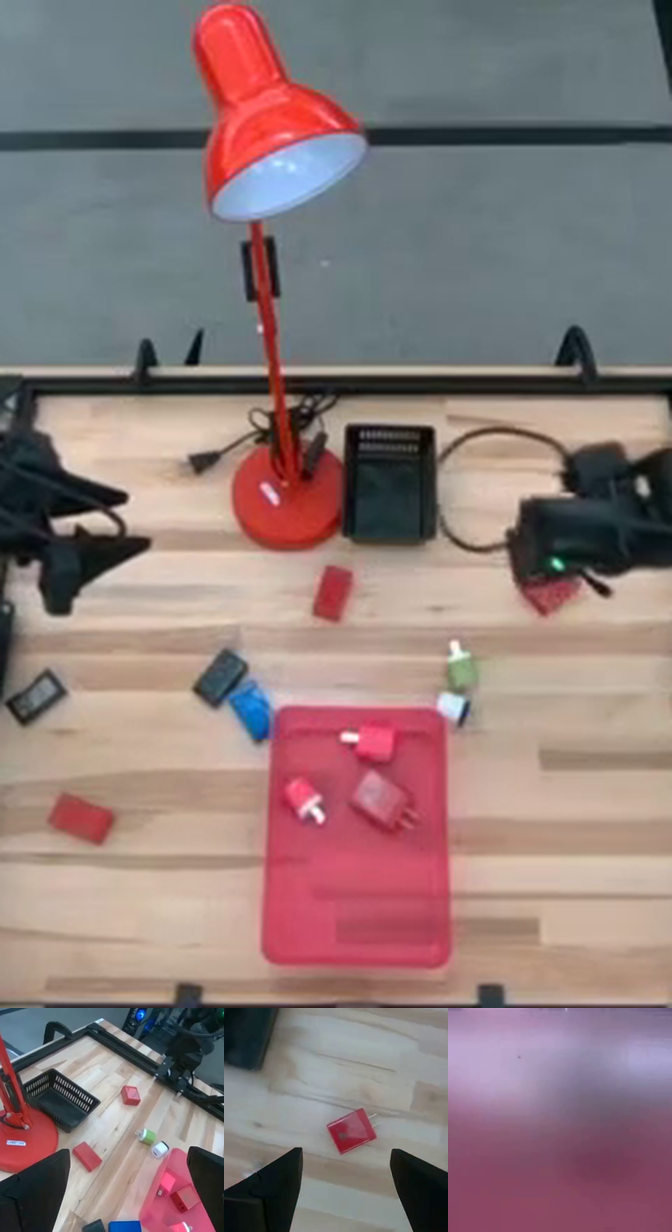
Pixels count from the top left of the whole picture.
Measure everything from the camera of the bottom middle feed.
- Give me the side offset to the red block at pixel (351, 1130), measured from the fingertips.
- right: 2.0 centimeters
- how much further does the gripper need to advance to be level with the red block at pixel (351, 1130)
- 15.8 centimeters
